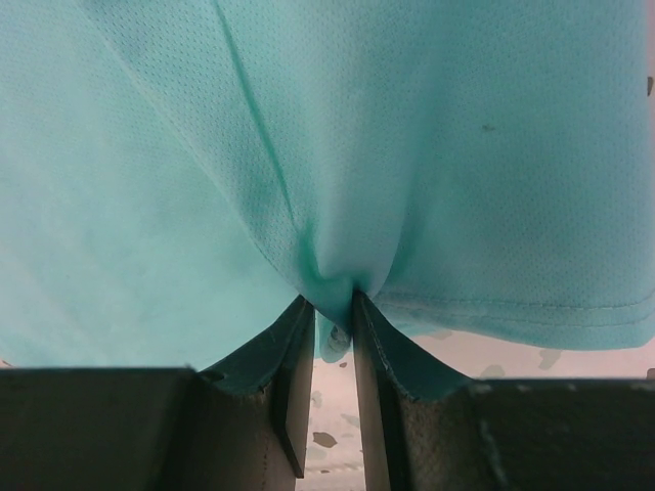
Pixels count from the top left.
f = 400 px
Input: How far ahead of your fingertips is the teal fabric near <212, 161>, counting only the way the gripper faces?
Output: 0.7 in
Input: The teal fabric near <212, 161> left of the gripper?
(A) Yes (B) No
Output: A
